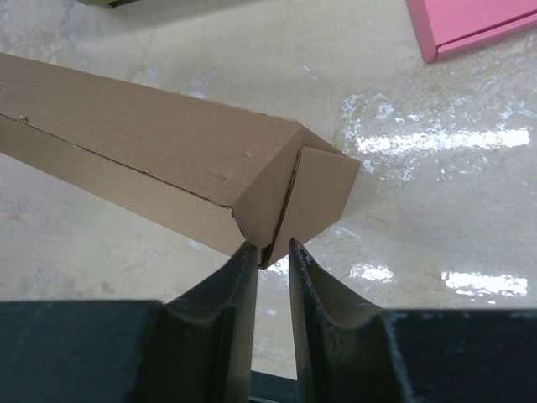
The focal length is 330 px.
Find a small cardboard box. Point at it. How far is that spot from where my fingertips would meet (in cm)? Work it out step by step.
Where the fingertips would meet: pixel (272, 246), depth: about 14.9 cm
Small cardboard box: pixel (224, 175), depth: about 13.7 cm
Ahead = object depth - fingertip depth = 13.7 - 14.9 = -1.2 cm
Right of the fingertips: about -2.0 cm
Down from the fingertips: about -3.1 cm
Straight-line distance = sqrt(ahead^2 + right^2 + down^2) = sqrt((-1.2)^2 + (-2.0)^2 + (-3.1)^2) = 3.9 cm
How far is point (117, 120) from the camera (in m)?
0.174
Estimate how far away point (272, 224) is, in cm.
15.6
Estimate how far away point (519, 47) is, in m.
0.259
